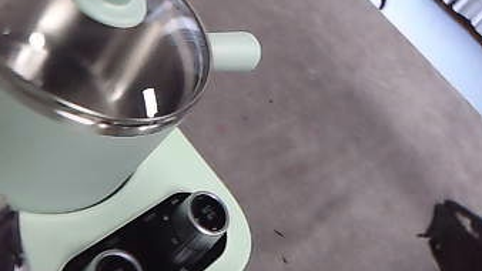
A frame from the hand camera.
Q1. After a quarter turn to the left, which edge would the steamer located at (33, 140) be closer to, the bottom or top?
A1. Bottom.

Q2. If this photo were flipped horizontally, which side would the steamer located at (33, 140) be on, left or right?
A2. Right.

Q3. With the camera turning rightward, would whatever is at the centre of the current view leave the shot earlier or later than the lid located at (77, 19)?
A3. Later.

